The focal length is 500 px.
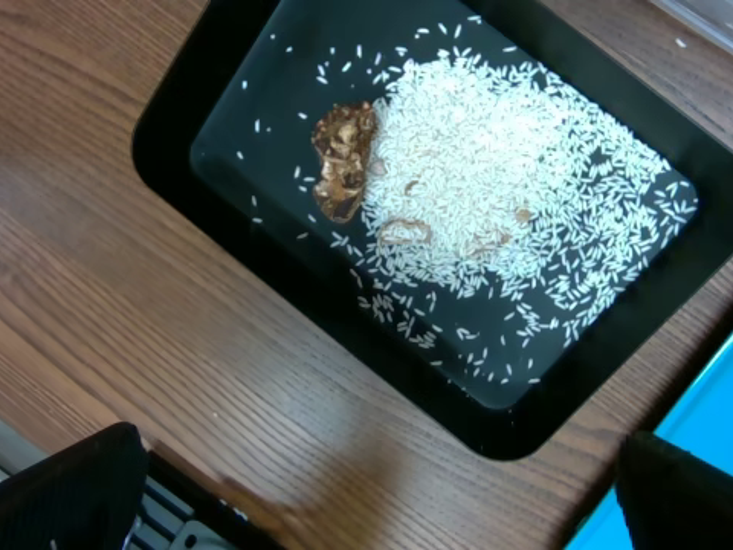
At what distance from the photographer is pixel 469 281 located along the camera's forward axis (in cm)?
27.8

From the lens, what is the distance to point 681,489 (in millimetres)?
74

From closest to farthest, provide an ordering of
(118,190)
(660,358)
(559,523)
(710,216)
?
(710,216), (660,358), (559,523), (118,190)

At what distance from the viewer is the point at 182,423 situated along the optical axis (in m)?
0.343

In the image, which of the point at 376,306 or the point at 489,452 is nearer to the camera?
the point at 489,452

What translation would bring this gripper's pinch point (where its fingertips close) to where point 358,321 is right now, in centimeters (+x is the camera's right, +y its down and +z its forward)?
(-0.7, -0.7, 19.6)

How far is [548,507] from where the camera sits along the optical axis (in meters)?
0.297

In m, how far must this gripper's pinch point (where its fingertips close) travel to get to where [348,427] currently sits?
0.230

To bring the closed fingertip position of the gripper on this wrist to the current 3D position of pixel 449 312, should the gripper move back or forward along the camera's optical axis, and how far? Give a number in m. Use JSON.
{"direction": "forward", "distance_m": 0.189}

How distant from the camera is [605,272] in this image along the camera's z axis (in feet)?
0.861

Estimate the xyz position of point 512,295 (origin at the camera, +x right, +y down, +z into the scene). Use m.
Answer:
(0.082, 0.012, 0.275)

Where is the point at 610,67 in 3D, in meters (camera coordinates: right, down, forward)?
(0.108, -0.092, 0.215)

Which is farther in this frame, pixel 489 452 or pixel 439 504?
pixel 439 504

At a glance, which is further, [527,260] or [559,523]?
[559,523]

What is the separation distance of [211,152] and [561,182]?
7.90 inches

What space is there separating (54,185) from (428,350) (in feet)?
0.868

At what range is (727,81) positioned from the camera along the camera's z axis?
0.237m

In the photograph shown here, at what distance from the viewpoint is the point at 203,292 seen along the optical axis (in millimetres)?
320

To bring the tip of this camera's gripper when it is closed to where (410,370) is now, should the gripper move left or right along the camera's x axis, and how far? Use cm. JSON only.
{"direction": "right", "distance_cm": 2.3}

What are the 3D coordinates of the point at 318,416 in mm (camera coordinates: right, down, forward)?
(-31, 91, 319)

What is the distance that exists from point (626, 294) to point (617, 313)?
0.47 inches

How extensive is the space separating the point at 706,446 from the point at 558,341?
0.101 m

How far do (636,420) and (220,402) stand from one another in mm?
257

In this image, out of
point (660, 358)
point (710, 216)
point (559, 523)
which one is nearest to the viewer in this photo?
point (710, 216)

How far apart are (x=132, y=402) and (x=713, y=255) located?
14.21 inches

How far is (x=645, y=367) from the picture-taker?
270mm

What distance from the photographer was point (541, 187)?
26.0 cm
